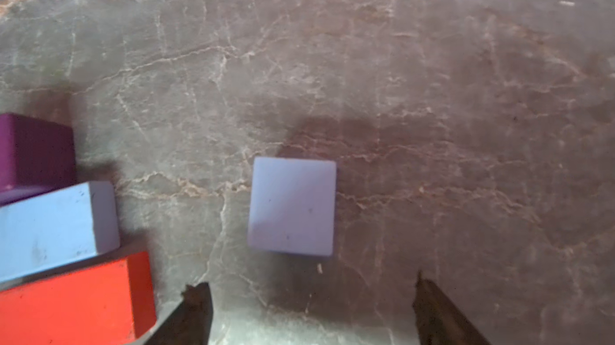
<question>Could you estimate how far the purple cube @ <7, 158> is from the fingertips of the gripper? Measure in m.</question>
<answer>Approximately 0.125 metres.</answer>
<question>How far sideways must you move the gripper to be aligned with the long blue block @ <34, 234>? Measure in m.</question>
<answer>0.114 metres to the left.</answer>
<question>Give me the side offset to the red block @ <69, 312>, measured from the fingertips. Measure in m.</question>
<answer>0.096 metres to the left.</answer>
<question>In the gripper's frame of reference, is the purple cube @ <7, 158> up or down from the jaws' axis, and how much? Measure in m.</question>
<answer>0.029 metres up.</answer>
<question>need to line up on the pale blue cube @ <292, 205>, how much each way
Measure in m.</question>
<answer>0.007 metres to the left and 0.021 metres up.</answer>
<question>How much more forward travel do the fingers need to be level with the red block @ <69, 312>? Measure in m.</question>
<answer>Approximately 0.012 metres.</answer>
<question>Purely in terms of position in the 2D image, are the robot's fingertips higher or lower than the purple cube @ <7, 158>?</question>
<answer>Lower.</answer>
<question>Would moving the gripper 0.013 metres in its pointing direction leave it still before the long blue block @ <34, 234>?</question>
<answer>Yes.</answer>
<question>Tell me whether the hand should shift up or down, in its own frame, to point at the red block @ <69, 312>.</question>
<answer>Down.</answer>
